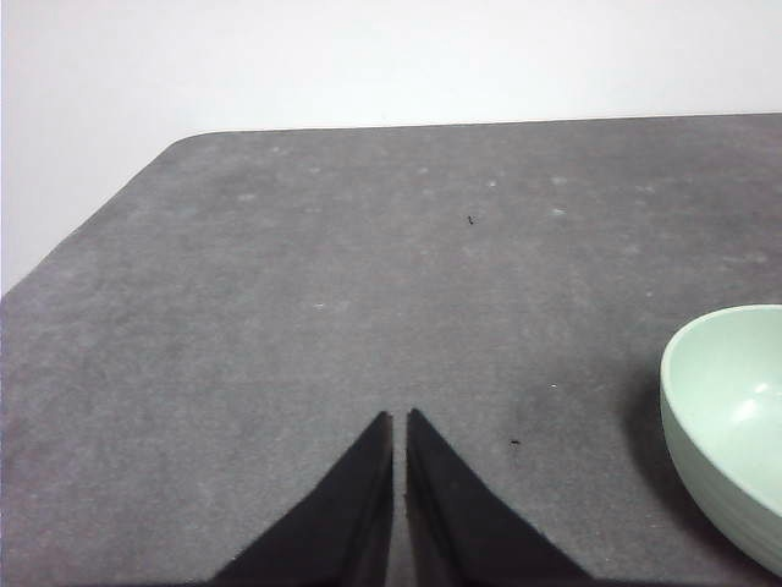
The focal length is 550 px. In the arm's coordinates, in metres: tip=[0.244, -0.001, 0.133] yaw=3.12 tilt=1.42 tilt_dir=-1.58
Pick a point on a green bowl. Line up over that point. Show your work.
Green bowl: pixel (733, 422)
Spot straight below the gripper: below the image
Error right in the image ≈ 0.154 m
Error up in the image ≈ 0.110 m
Image right, in the arm's axes = (cos(yaw), sin(yaw)) = (cos(3.12), sin(3.12)) = (-1.000, 0.022)
Image up, in the arm's axes = (-sin(yaw), cos(yaw)) = (-0.022, -1.000)
Move = error right · image right + error up · image up = 0.154 · (-1.000, 0.022) + 0.110 · (-0.022, -1.000) = (-0.156, -0.107) m
Target = tip + move = (0.244, -0.001) + (-0.156, -0.107) = (0.088, -0.108) m
Distance to move = √((-0.156)² + (-0.107)²) = 0.189 m
Lined up to begin with (within 0.02 m)? 0.189 ≥ 0.02, so no
